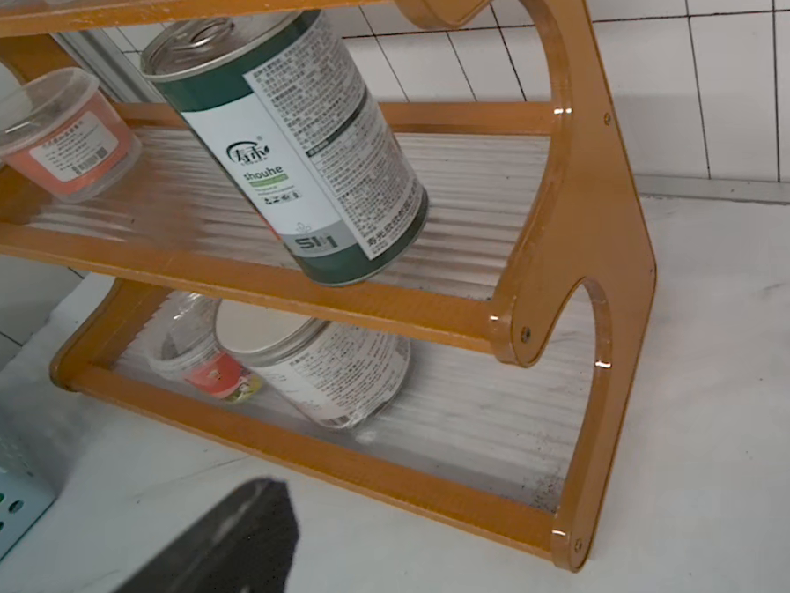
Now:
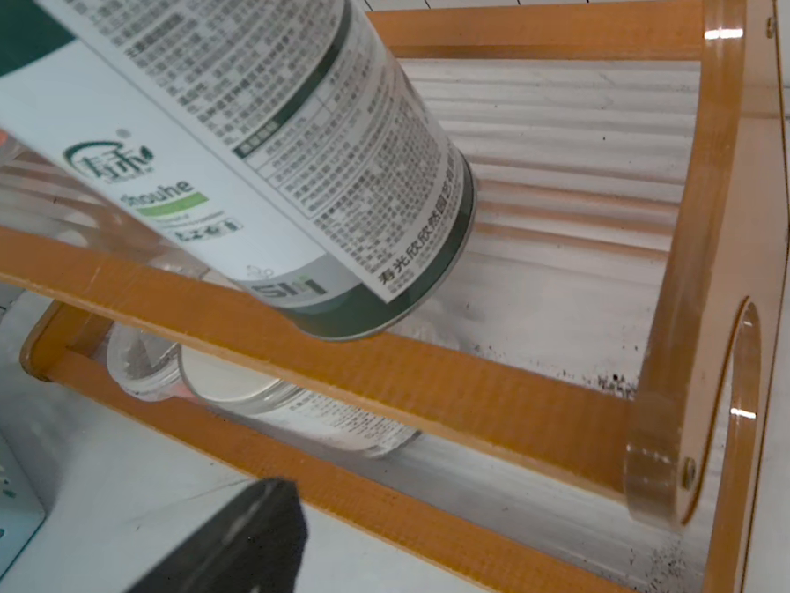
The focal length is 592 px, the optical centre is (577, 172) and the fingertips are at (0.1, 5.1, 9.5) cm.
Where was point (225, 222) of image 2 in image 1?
[292, 192]
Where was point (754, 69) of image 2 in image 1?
[582, 138]
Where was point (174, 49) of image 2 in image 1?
[290, 101]
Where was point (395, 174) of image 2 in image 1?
[382, 180]
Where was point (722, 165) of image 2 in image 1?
[558, 175]
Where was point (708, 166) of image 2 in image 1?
[550, 176]
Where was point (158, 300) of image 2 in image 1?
[220, 268]
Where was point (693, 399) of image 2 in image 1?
[528, 294]
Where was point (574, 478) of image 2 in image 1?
[465, 337]
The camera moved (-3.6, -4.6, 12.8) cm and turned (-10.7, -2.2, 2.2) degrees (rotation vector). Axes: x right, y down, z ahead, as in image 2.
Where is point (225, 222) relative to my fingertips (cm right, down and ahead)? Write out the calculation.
In image 1: (292, 192)
Lens distortion: small
Without the rotation = (292, 192) rotated by (10.7, 2.2, -2.2) degrees = (316, 92)
Disparity in y = 92 - 222 = -130 px
Pixels from centre = 92 - 172 = -80 px
Depth = (focal length × move down - pixels from centre × move ahead) / disparity = (592 × (-4.6) - (-80) × 12.8) / (-130) = (-2723.2 - (-1024)) / (-130) = -1699.2 / (-130) = 13.1 cm
Right of the camera = (x - centre x) × depth / focal length = (225 - 577) × 13.1 / 592 = -7.8 cm
Down from the camera = (y - centre y) × depth / focal length = (222 - 172) × 13.1 / 592 = 1.1 cm
From the fingertips = (right, down, depth) - fingertips = (-7.8, 1.1, 13.1) - (0.1, 5.1, 9.5) = (-7.9, -4.0, 3.6) cm
Is that point where the fingertips would close? no
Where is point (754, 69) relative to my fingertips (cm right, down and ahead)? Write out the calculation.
In image 1: (582, 138)
Lens distortion: small
Without the rotation = (582, 138) rotated by (10.7, 2.2, -2.2) degrees = (602, 24)
Disparity in x = 602 - 754 = -152 px
Pixels from centre = 602 - 577 = 25 px
Depth = (focal length × move right - pixels from centre × move ahead) / disparity = (592 × (-3.6) - 25 × 12.8) / (-152) = (-2131.2 - 320) / (-152) = -2451.2 / (-152) = 16.1 cm
Right of the camera ≈ 4.8 cm
Down from the camera ≈ -2.6 cm
From the fingertips = (right, down, depth) - fingertips = (4.8, -2.6, 16.1) - (0.1, 5.1, 9.5) = (4.7, -7.7, 6.6) cm
Is that point where the fingertips would close? no
